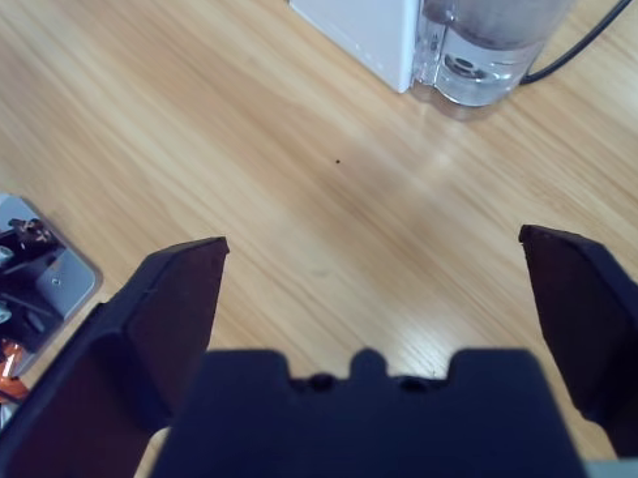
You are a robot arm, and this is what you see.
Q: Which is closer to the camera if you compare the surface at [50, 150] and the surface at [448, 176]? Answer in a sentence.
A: Between the surface at [50, 150] and the surface at [448, 176], the lens is nearest to the surface at [448, 176].
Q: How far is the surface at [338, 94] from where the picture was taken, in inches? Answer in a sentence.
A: From the viewpoint of this photo, the surface at [338, 94] is 13 inches away.
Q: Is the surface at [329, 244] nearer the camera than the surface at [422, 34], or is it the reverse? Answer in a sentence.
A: When the surface at [329, 244] and the surface at [422, 34] are compared by distance to the camera, the closer is the surface at [422, 34].
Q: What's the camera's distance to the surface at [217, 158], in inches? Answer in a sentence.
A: As far as I can tell, the surface at [217, 158] is 13 inches from the camera.
